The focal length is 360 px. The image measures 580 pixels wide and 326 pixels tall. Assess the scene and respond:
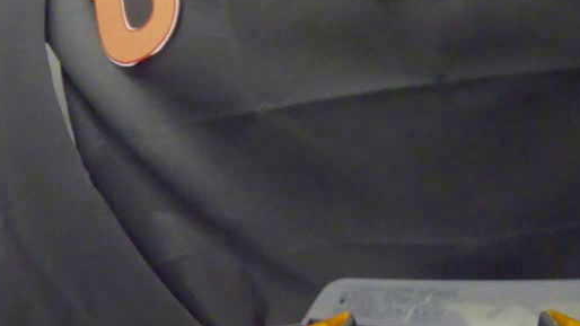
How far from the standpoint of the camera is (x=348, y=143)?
2.000 ft

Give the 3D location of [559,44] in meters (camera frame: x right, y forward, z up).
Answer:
(0.351, 0.377, 0.203)

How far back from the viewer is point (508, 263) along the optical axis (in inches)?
21.28

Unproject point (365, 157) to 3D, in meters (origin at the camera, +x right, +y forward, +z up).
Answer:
(0.126, 0.604, 0.011)

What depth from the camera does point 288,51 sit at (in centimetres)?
60.0

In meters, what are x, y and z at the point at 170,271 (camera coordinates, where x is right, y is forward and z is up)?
(-0.401, 1.036, -0.352)

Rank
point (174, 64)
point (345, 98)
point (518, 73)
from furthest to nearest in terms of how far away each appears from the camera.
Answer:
point (174, 64) → point (345, 98) → point (518, 73)

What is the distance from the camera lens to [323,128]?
621 millimetres

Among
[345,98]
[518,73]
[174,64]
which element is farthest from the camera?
[174,64]

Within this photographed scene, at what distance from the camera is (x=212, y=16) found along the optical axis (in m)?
0.665

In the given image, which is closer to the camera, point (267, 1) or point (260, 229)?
point (267, 1)

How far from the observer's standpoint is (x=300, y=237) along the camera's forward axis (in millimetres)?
743

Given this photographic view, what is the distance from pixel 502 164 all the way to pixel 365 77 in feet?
0.886

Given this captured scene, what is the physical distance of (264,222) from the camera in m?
0.779

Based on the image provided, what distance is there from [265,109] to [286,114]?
0.144 ft

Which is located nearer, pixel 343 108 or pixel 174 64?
pixel 343 108

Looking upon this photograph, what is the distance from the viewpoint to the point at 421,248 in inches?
24.11

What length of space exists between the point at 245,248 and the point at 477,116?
0.615 meters

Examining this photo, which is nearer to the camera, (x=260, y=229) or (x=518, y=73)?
(x=518, y=73)

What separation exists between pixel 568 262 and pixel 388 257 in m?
0.342

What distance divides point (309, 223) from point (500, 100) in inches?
17.42

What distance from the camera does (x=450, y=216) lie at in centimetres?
56.2

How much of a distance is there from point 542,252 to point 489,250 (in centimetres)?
9.8
